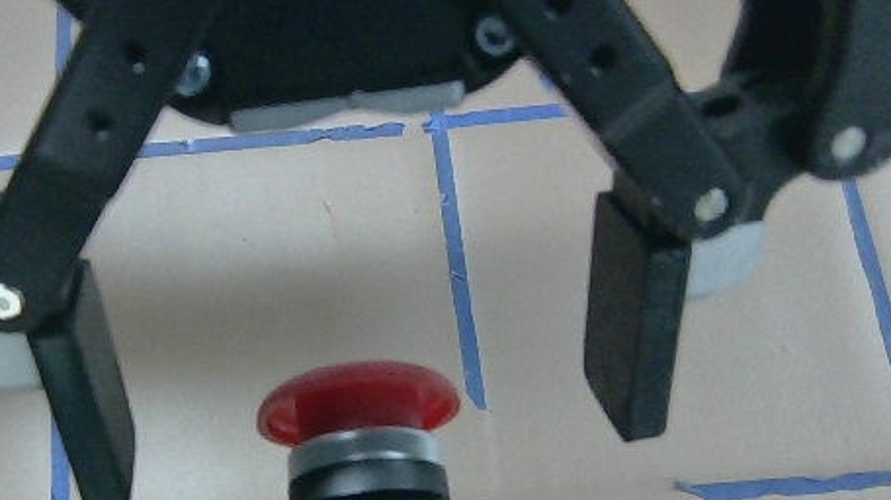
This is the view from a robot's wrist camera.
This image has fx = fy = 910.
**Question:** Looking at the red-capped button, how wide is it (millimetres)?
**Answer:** ~11 mm.

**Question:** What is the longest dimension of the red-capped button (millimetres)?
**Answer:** ~36 mm.

